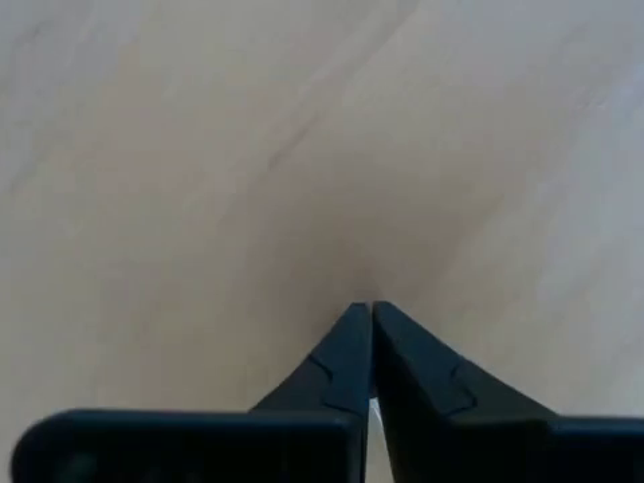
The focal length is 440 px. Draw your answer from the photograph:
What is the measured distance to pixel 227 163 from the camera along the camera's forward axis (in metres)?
0.10

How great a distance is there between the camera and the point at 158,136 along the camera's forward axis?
10.3 centimetres

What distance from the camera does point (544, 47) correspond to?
0.345ft

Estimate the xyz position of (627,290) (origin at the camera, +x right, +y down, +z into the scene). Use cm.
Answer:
(7.7, 1.2, 11.0)

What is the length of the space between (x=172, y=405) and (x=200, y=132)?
0.222 ft

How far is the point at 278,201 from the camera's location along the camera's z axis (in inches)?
4.13

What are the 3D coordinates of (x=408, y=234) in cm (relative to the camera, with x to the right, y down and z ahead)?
(2.1, -0.2, 10.7)

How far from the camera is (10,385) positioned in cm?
10.5

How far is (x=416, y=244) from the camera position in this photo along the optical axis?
0.11 metres

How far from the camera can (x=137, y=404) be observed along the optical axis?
4.20 inches

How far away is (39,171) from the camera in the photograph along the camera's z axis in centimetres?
10.2

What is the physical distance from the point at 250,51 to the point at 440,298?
0.247 feet

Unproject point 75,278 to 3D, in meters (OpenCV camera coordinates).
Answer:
(-0.060, 0.009, 0.104)

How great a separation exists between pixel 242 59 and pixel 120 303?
66 mm

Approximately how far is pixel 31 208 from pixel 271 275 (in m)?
0.06

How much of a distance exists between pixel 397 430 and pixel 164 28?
101 mm

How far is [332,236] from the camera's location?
106 mm

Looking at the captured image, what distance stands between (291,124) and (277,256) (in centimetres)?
3.2
